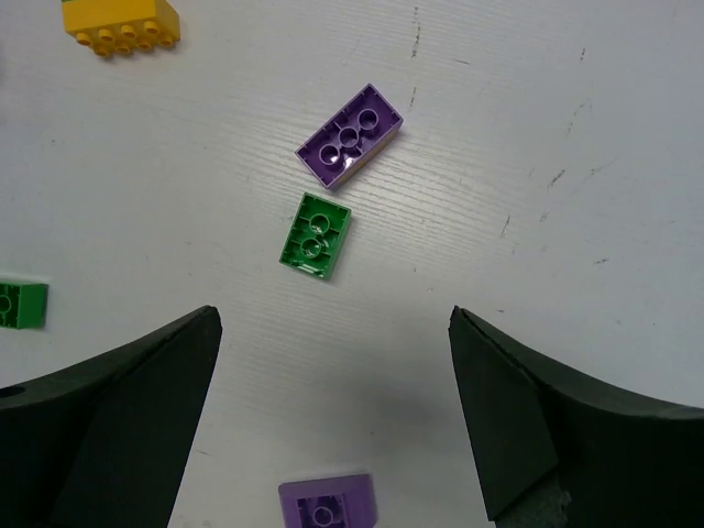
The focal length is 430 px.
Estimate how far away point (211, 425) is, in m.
0.304
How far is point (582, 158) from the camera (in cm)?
27.1
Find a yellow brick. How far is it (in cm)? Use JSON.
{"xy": [120, 23], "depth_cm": 27.3}
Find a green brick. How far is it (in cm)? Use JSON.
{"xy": [317, 235], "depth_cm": 27.2}
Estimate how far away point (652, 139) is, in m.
0.266
